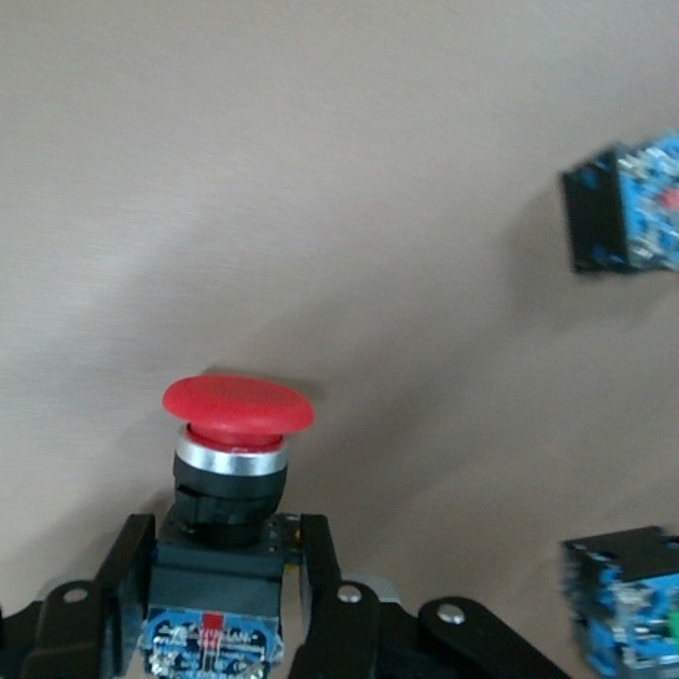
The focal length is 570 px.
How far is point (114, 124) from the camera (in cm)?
16.9
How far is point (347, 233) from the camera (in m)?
0.17
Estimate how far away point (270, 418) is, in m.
0.13
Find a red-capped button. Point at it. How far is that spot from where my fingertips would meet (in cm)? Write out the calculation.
Where the fingertips would meet: pixel (225, 547), depth: about 16.4 cm
Red-capped button: pixel (235, 412), depth: about 13.4 cm
Ahead = object depth - fingertip depth = 13.4 - 16.4 = -3.0 cm
Right of the fingertips: about 0.4 cm
Down from the fingertips: about -4.3 cm
Total distance = sqrt(ahead^2 + right^2 + down^2) = sqrt((-3.0)^2 + 0.4^2 + (-4.3)^2) = 5.3 cm
